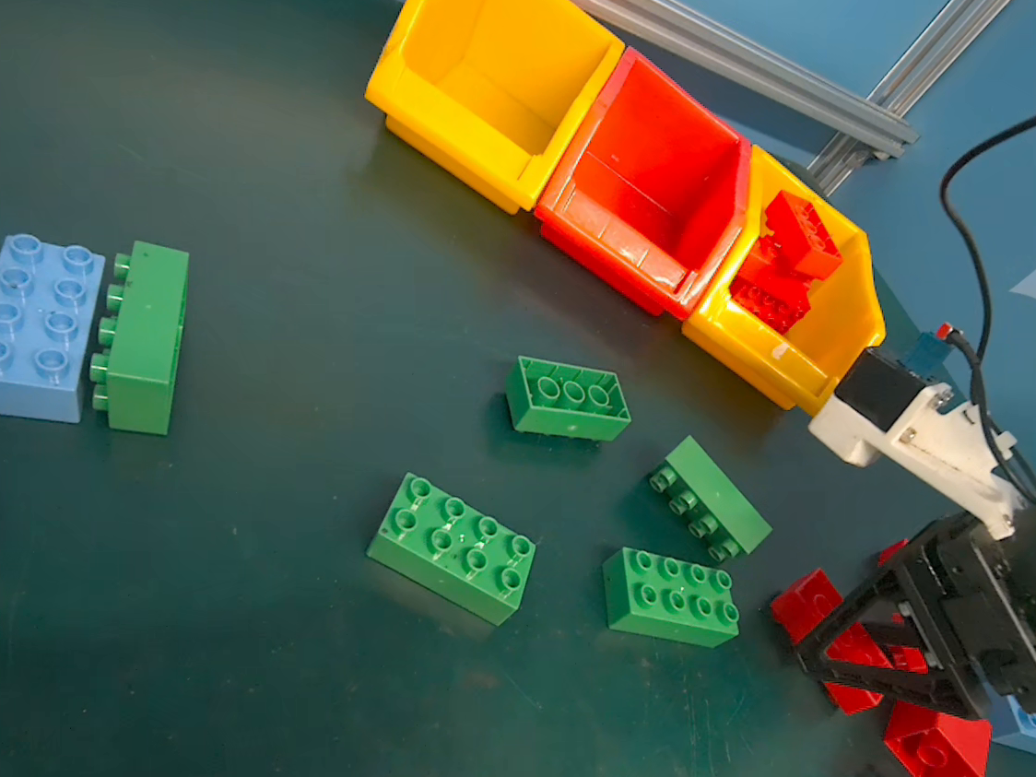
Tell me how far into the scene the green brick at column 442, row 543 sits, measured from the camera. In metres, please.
0.248 metres.
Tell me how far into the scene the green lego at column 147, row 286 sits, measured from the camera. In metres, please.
0.229 metres.
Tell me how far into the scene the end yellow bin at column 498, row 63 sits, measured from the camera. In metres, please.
0.486 metres.
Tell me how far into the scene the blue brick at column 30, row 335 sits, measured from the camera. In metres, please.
0.214 metres.
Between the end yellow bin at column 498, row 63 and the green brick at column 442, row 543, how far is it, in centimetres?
39.8 centimetres.
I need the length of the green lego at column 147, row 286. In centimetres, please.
6.7 centimetres.
